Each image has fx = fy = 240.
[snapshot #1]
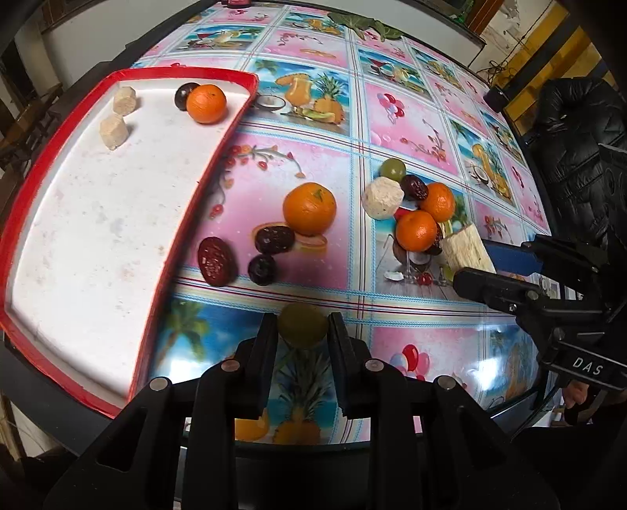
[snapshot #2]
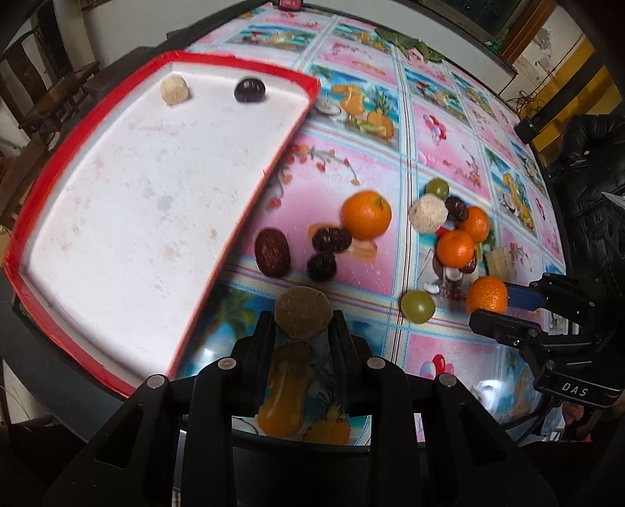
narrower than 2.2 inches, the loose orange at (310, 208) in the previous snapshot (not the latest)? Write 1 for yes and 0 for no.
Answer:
1
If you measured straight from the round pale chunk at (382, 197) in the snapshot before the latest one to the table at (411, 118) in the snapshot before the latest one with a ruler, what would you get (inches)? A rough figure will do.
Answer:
Close to 7 inches.
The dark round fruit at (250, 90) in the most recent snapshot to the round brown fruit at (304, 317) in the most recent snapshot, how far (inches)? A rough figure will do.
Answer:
Looks like 8 inches.
